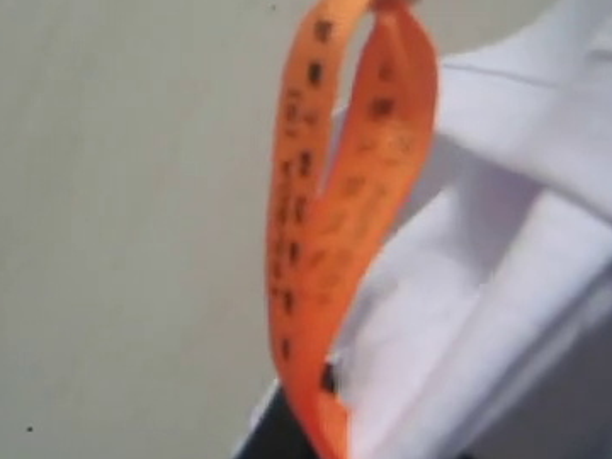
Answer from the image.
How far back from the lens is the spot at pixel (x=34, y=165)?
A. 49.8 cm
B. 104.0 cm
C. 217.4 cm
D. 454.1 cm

A

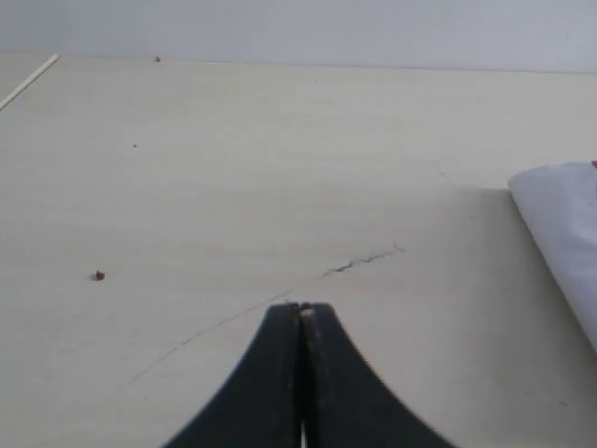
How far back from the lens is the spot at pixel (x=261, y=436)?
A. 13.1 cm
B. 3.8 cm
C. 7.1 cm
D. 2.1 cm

C

